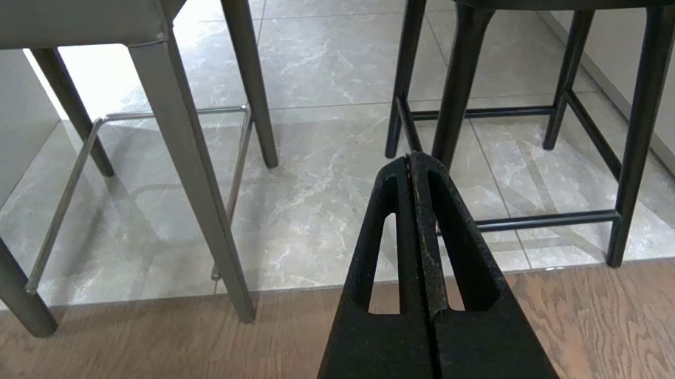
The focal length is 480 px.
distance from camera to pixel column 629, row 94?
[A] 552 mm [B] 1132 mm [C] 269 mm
B

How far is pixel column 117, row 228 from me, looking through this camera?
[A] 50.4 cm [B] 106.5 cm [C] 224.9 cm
B

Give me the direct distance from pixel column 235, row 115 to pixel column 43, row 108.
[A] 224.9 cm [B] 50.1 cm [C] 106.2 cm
B

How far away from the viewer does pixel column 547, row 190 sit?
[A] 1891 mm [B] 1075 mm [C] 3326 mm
B

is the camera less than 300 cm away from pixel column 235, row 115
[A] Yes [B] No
A

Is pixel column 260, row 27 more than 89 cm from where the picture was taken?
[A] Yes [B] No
A

